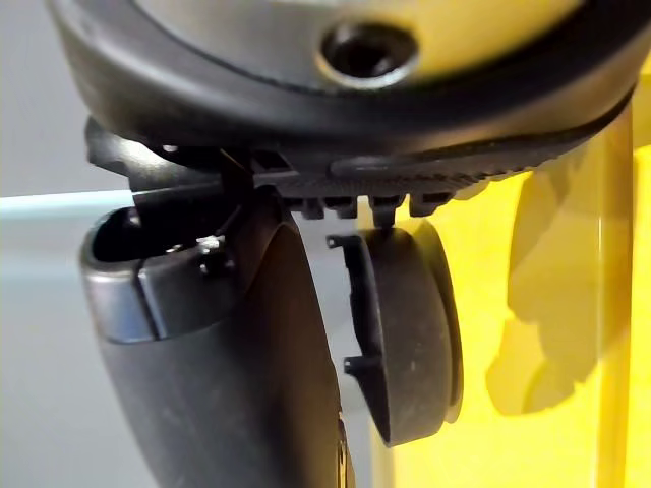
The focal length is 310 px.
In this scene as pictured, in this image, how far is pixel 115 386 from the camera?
6.3 cm

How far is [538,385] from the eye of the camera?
128mm

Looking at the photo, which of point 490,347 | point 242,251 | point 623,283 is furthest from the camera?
point 490,347

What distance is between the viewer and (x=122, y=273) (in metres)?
0.05

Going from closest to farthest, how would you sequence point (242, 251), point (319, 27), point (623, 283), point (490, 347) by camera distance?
1. point (319, 27)
2. point (242, 251)
3. point (623, 283)
4. point (490, 347)

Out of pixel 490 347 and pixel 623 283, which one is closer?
pixel 623 283

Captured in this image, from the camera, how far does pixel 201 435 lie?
6.3 cm

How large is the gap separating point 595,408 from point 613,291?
0.04 meters

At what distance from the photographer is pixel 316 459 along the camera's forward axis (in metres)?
0.08

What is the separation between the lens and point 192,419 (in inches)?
2.41

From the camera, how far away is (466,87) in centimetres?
4.9

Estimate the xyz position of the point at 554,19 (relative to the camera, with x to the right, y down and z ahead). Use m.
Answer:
(0.033, -0.034, 0.044)

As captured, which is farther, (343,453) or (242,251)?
(343,453)

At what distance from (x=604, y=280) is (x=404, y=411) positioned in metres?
0.10

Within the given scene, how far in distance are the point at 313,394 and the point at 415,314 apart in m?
0.06

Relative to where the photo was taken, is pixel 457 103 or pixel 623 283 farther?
pixel 623 283

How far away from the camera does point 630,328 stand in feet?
0.33

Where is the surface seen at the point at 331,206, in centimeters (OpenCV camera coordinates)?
(0.0, -1.5, 10.8)

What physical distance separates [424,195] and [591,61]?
0.05m

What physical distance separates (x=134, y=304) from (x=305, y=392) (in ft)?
0.15

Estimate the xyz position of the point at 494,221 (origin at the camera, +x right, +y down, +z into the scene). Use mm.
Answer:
(72, -12, 135)

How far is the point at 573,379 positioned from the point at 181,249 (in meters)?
0.14

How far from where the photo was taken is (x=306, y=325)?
0.276 ft
